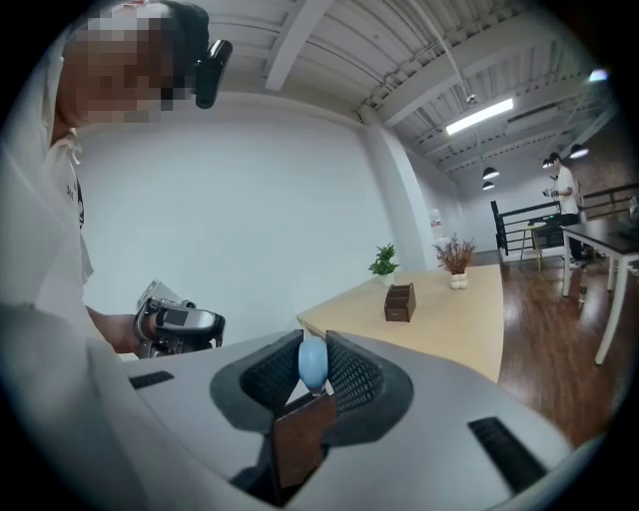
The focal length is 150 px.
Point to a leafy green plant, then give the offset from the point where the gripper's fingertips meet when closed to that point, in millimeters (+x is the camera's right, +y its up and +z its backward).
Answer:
(384,262), offset (458, 3, -886)

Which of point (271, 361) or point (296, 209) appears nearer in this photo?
point (271, 361)

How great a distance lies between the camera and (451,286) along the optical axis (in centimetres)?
61.4

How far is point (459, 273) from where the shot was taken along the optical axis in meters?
0.584

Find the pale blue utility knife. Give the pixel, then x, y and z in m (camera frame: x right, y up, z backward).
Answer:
[312,360], at (-0.005, -0.068, -0.086)

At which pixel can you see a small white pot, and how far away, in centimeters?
(458,282), 58.4 centimeters

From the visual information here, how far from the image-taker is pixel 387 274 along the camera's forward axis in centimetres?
99.5

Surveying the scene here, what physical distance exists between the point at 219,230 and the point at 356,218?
3.553 ft

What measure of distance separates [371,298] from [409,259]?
99.6 centimetres

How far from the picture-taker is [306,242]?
1.042 metres

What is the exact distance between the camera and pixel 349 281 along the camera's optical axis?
119.6cm

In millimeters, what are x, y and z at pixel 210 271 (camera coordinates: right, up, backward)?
(-610, -90, -730)

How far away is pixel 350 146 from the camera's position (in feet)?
4.683

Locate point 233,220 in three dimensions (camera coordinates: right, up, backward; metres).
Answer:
(-0.518, 0.214, -0.819)

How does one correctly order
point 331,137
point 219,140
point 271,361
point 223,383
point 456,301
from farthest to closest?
point 331,137 → point 219,140 → point 456,301 → point 271,361 → point 223,383

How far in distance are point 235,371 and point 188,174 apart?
3.774 ft

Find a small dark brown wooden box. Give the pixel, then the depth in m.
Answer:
[399, 300], 0.559 m

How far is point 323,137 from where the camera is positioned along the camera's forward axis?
125.2 cm

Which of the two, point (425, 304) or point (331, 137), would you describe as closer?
point (425, 304)

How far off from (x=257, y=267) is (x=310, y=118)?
152.2 centimetres

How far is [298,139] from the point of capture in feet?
3.614
